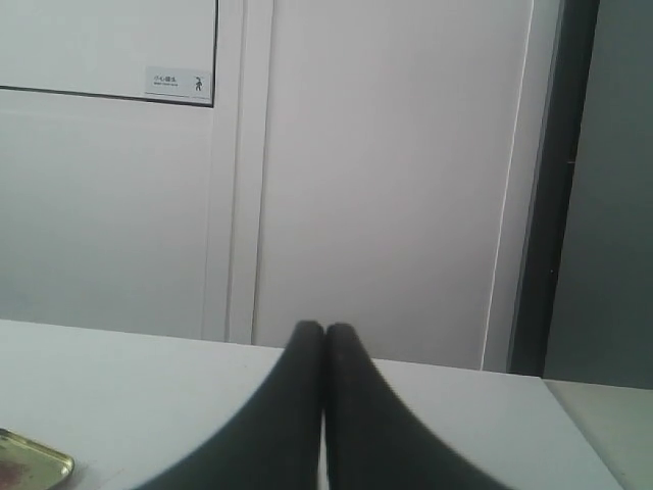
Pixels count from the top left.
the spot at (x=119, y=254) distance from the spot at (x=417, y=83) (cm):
75.9
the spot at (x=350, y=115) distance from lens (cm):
105.8
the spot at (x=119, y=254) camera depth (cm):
115.2
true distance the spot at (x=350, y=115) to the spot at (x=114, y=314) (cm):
70.6
